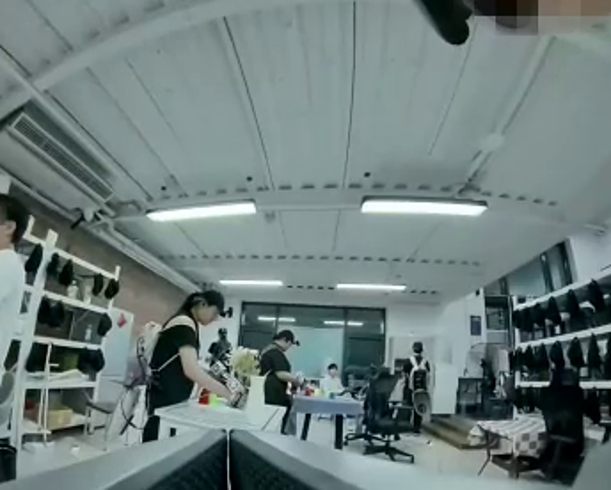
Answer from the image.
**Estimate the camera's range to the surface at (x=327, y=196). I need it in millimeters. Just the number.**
2920

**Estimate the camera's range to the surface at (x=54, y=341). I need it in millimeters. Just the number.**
1599

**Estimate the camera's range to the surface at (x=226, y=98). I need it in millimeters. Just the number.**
1905

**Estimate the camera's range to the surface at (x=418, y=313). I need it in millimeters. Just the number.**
5406

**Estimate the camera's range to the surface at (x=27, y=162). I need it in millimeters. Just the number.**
1632

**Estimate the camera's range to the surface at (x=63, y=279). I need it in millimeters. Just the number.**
1802

